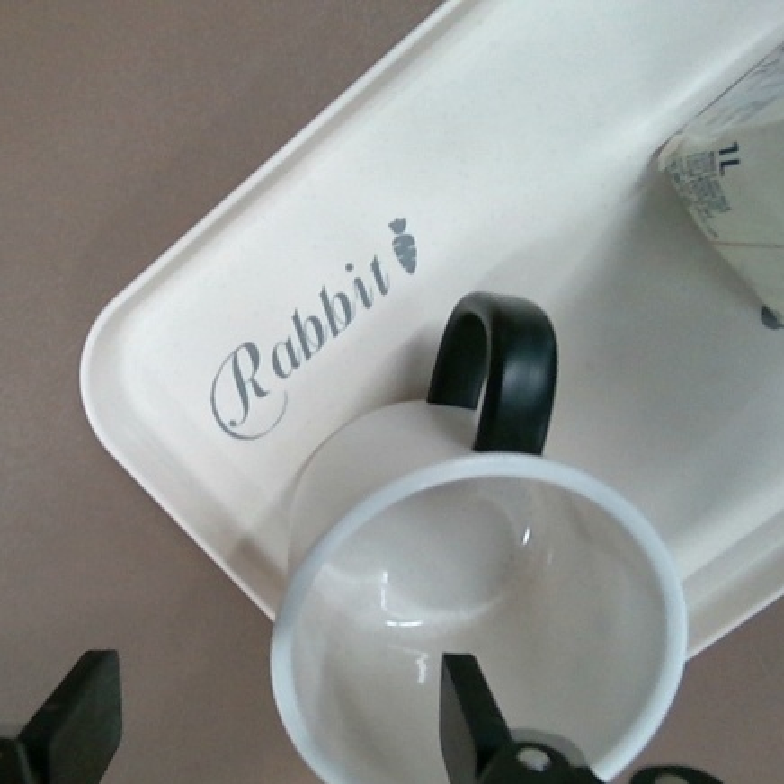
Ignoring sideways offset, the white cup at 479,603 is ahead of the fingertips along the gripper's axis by 8.4 cm.
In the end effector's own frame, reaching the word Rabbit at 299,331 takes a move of 0.3 cm to the right, 9.1 cm up and 6.6 cm forward.
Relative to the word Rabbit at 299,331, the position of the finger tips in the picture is lower.
